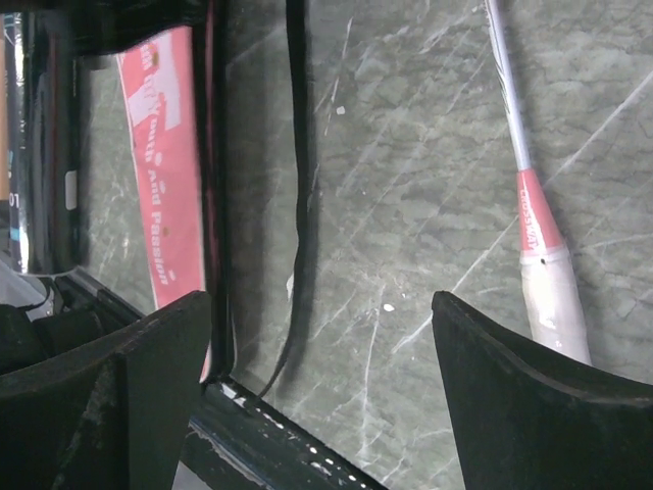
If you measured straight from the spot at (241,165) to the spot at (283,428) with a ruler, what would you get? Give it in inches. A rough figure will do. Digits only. 9
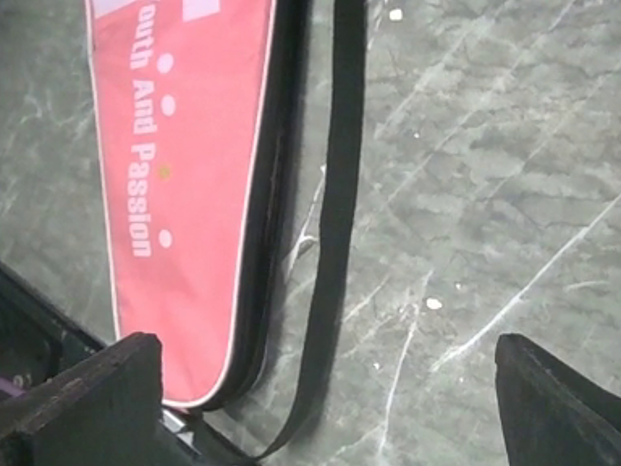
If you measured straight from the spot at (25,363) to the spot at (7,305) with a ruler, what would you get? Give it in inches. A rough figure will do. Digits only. 2
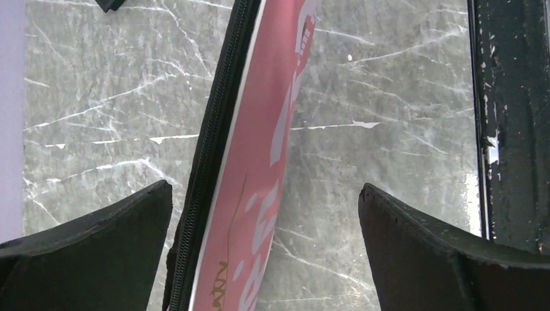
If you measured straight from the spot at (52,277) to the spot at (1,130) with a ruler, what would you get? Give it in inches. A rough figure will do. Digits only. 24
